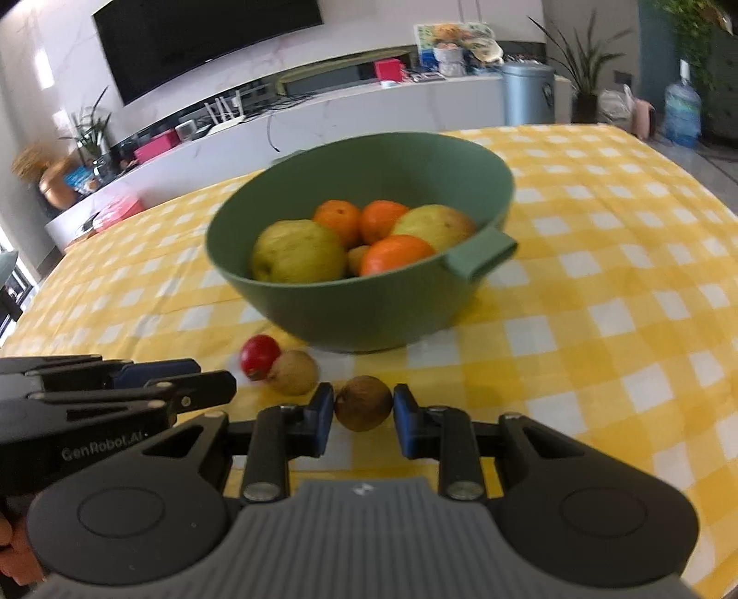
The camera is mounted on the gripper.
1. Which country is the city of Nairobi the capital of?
Kenya
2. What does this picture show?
A black gripper holds a small round brown fruit over a table with a checked cloth, in front of a green bowl of fruit.
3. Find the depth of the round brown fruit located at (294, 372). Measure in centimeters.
19
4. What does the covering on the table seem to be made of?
Fabric or cloth
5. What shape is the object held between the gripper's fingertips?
It is round, like a small ball.
